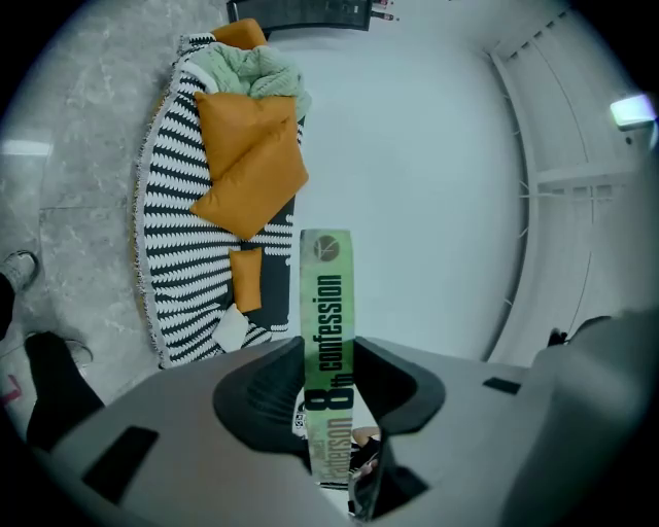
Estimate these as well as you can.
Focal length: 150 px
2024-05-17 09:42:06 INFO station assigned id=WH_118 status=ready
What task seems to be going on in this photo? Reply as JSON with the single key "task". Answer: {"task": "holding or moving a book with a gripper"}
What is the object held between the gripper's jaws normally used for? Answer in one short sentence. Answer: It is normally used for reading.
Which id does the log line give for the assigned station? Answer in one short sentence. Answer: The assigned station's id is WH_118.
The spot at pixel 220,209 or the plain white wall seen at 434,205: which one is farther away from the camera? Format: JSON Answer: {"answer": "plain white wall seen at 434,205"}
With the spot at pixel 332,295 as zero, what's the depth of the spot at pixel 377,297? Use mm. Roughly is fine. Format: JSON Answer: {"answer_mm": 944}
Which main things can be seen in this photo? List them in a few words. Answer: Book, gripper, orange cushions, striped cover, green blanket, person's feet
